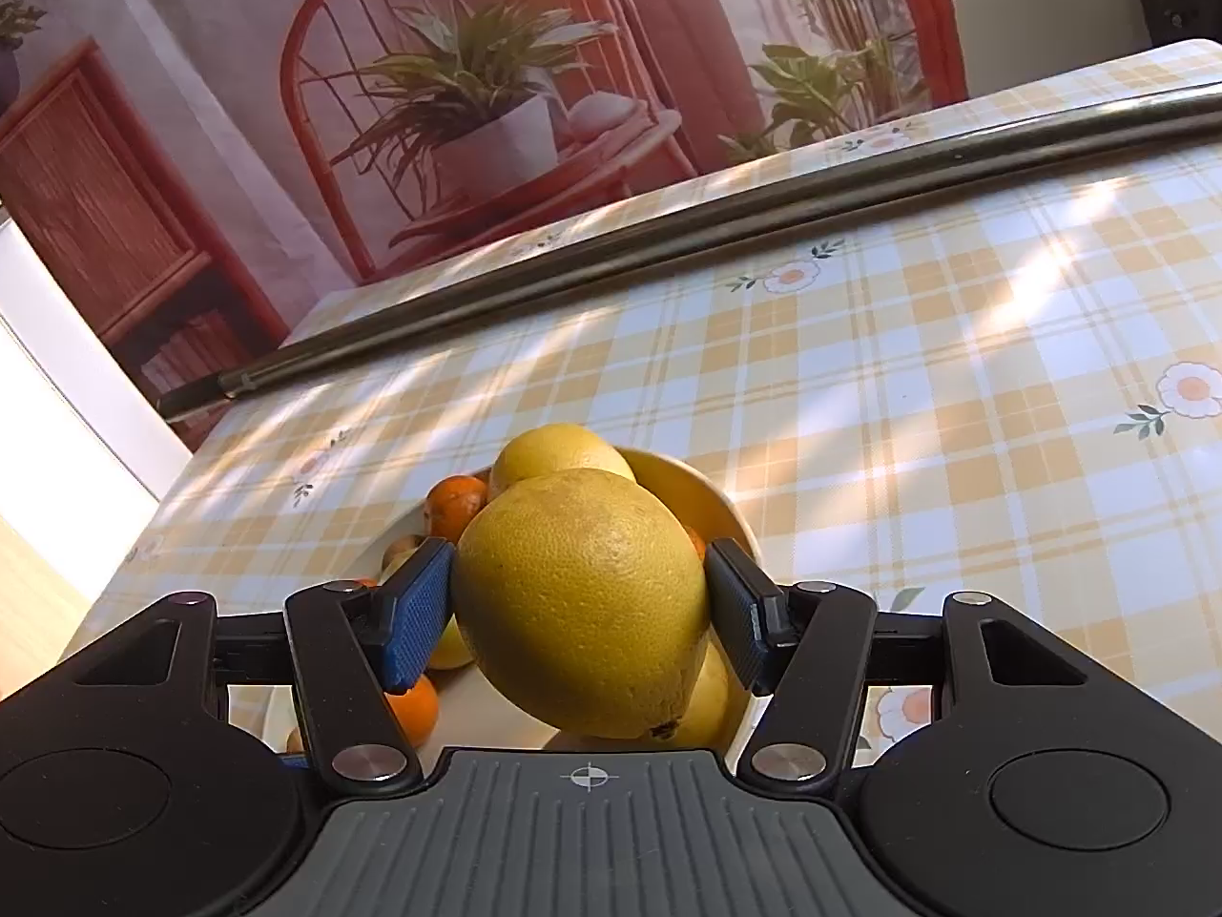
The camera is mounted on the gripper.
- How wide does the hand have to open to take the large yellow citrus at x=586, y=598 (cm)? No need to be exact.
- 5 centimetres
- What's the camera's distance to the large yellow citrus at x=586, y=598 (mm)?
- 113 millimetres
